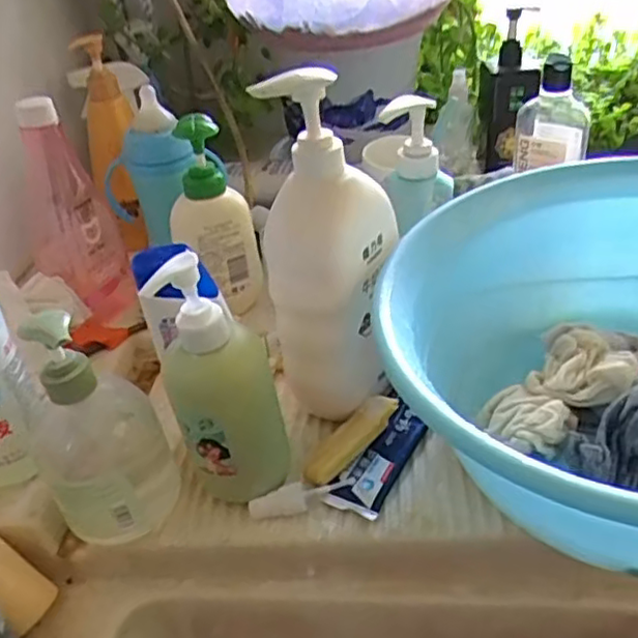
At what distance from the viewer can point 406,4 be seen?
65.2cm

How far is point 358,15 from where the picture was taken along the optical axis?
2.126ft

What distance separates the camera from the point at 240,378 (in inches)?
16.75

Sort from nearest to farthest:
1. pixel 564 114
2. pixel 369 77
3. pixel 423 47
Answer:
pixel 564 114
pixel 369 77
pixel 423 47

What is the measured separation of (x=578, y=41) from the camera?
1.237 meters

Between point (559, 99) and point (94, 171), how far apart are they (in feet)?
1.625

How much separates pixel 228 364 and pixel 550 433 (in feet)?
0.731

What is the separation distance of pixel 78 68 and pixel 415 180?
1.323 feet

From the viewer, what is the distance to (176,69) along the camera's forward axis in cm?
90.0

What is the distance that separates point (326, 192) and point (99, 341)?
282 millimetres

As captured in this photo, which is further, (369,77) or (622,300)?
(369,77)

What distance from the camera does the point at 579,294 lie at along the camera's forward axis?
584mm

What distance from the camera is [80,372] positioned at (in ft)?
1.391

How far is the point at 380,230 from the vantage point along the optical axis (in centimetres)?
48.7

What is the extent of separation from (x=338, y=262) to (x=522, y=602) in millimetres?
264

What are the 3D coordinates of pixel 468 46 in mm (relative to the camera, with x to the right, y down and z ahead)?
(193, -351, 869)

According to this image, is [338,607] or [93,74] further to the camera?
[93,74]

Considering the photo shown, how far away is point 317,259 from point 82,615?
0.972 ft

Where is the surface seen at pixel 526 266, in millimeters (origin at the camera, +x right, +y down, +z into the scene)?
(176, -44, 573)

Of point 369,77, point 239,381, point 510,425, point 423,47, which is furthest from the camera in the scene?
point 423,47

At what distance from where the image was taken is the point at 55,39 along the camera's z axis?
736 millimetres

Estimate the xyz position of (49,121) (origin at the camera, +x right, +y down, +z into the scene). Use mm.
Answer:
(-225, -164, 562)
